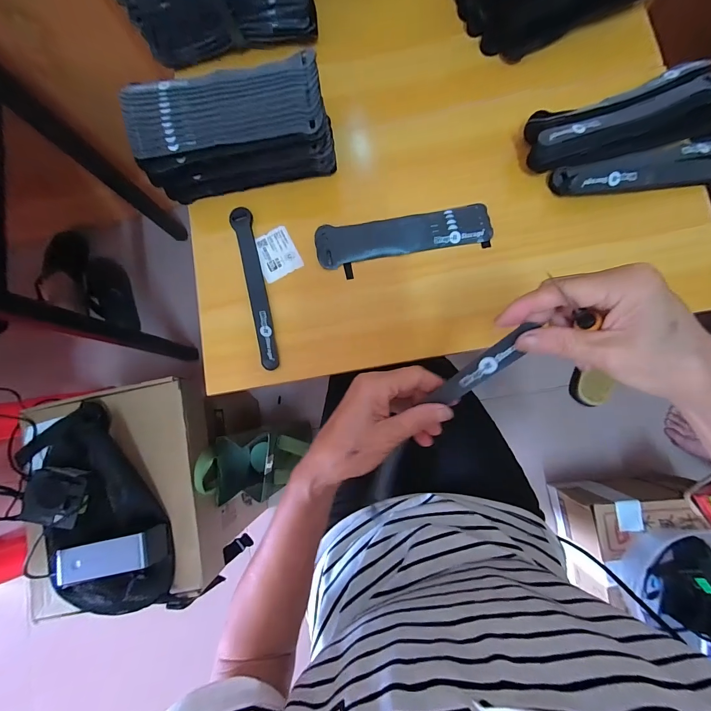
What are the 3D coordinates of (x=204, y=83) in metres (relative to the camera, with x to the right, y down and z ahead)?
(-0.155, -0.278, 0.352)

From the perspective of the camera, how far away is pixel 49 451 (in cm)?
54.5

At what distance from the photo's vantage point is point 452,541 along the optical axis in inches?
13.99

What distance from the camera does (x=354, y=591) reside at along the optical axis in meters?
0.348

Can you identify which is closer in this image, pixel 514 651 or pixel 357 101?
pixel 514 651

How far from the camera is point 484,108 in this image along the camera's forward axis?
59.4 centimetres

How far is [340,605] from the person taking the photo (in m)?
0.346

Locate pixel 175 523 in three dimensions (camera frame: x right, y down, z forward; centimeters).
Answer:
(-27.5, 25.8, 51.6)

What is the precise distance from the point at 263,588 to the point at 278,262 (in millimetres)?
330

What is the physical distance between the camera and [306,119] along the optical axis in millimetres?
342

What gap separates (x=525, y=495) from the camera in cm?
45.8

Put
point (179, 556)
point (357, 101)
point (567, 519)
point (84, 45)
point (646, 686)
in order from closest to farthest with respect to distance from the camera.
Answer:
1. point (646, 686)
2. point (179, 556)
3. point (357, 101)
4. point (567, 519)
5. point (84, 45)

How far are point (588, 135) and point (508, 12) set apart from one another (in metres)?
0.169

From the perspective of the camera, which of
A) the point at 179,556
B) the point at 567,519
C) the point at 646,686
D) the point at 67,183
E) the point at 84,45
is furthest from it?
the point at 67,183

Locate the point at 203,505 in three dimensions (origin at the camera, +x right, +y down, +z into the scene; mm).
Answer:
(-242, 239, 535)

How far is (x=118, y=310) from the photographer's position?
981 millimetres

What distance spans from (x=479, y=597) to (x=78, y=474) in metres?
0.548

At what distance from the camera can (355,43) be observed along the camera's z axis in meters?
0.607

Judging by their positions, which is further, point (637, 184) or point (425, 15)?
point (425, 15)

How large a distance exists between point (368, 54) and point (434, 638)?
82.9 cm

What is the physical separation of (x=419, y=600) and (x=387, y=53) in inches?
31.78

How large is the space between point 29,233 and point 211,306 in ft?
3.721
